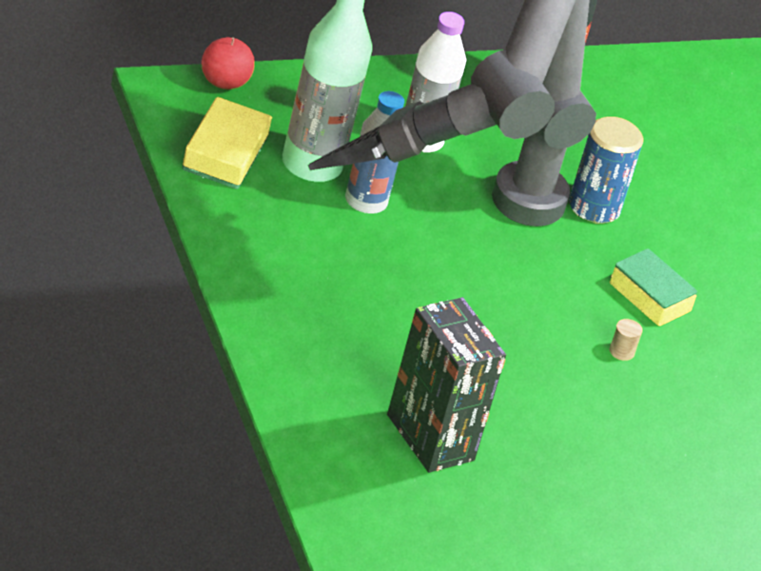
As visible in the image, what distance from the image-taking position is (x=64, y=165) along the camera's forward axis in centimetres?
543.9

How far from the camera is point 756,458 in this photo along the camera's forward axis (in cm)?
398.7

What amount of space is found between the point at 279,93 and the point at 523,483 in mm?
698

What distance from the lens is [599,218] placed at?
423.8cm

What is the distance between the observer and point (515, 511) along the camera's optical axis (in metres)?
3.84

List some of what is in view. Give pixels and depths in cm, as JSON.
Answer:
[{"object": "box", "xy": [445, 383], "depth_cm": 378.7}, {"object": "sponge", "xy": [226, 143], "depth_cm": 416.8}]

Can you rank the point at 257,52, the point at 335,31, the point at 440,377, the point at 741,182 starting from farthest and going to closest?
the point at 257,52 → the point at 741,182 → the point at 335,31 → the point at 440,377

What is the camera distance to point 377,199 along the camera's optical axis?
4.17 m

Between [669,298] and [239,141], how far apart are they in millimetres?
552

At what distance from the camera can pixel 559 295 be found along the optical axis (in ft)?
13.56

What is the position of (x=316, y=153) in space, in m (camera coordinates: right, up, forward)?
(-0.078, 0.159, 4.174)

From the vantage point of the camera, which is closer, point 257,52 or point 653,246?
point 653,246

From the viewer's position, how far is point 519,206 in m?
4.20

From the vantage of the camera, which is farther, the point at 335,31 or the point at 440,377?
the point at 335,31

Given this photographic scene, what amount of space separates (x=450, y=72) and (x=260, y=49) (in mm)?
1582

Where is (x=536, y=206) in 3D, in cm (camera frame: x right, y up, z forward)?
(18.9, 9.6, 419.6)

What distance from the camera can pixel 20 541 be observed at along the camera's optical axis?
189.79 inches

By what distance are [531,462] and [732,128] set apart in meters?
0.73
